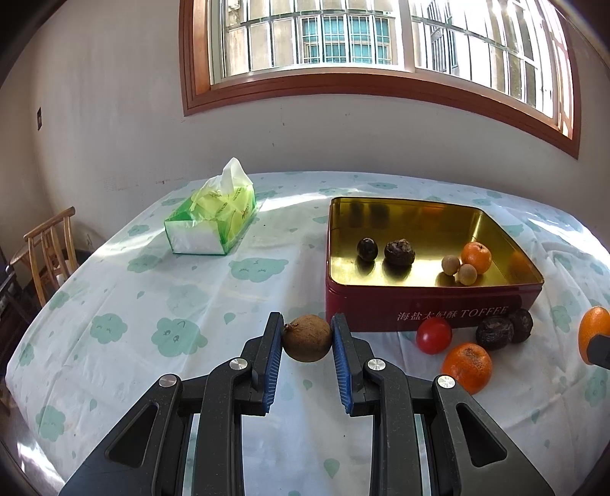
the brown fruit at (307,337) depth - 105mm
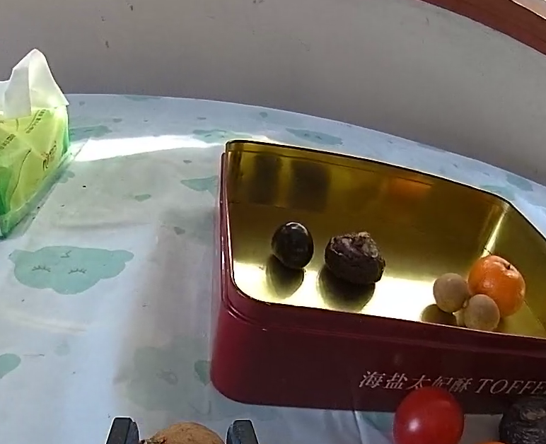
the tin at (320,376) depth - 161mm
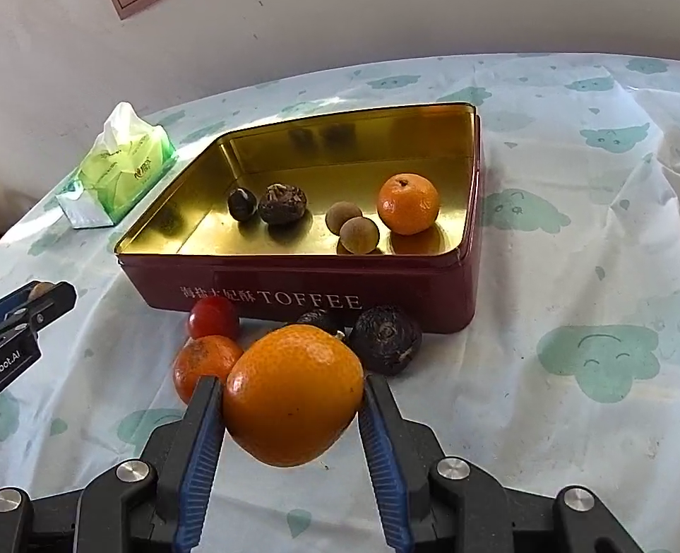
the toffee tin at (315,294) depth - 226mm
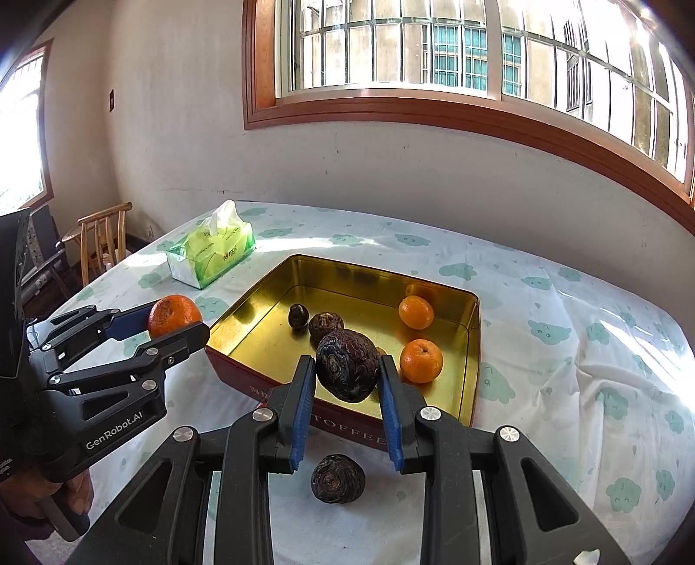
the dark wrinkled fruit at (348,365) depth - 106mm
